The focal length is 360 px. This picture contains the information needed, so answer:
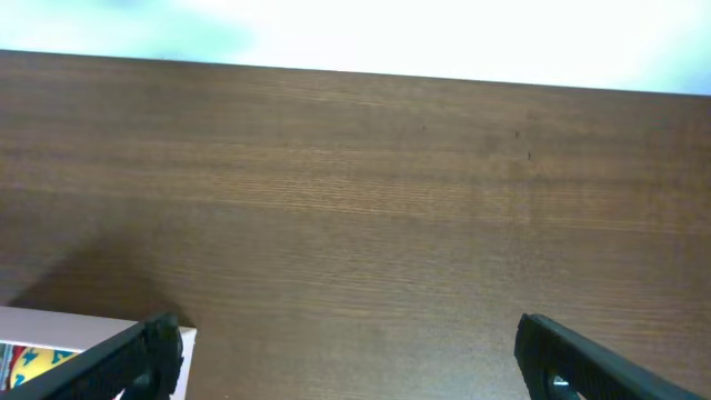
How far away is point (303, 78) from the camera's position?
1.245 ft

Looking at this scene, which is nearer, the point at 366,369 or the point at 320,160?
the point at 366,369

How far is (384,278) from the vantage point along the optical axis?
342 mm

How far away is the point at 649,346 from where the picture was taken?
1.087 feet

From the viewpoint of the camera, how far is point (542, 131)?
0.370 meters

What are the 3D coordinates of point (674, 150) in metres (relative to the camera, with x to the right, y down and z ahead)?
(0.331, -0.049, 0.366)

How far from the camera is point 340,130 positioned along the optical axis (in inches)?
14.52

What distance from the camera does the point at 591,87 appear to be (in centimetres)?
37.3

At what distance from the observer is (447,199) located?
0.356 meters

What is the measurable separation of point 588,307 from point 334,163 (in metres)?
0.278

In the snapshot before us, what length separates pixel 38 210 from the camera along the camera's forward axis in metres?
0.352

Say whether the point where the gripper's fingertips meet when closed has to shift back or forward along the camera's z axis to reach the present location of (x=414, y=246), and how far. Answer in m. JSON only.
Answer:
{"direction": "forward", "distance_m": 0.253}

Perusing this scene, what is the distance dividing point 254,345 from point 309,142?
0.200 meters

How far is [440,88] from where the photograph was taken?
1.239 feet

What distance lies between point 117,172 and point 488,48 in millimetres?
376

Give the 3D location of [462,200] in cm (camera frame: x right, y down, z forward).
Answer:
(10.9, 0.2, 35.6)

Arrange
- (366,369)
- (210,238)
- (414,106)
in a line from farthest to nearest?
1. (414,106)
2. (210,238)
3. (366,369)

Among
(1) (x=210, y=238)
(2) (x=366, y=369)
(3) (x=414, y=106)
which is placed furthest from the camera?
(3) (x=414, y=106)

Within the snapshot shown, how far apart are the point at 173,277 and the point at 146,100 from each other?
186 millimetres

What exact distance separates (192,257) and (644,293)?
433 millimetres

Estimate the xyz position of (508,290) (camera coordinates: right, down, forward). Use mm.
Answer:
(148, 87, 340)

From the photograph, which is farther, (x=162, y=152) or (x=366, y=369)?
(x=162, y=152)

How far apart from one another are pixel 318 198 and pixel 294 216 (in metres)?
0.029

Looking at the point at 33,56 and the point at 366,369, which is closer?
the point at 366,369

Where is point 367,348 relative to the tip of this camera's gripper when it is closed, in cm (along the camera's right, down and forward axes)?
(1.4, 10.2, 23.5)

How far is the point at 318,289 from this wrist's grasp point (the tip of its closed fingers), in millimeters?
252

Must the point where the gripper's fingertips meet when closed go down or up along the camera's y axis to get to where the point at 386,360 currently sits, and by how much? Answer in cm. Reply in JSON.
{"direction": "down", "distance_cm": 11.3}
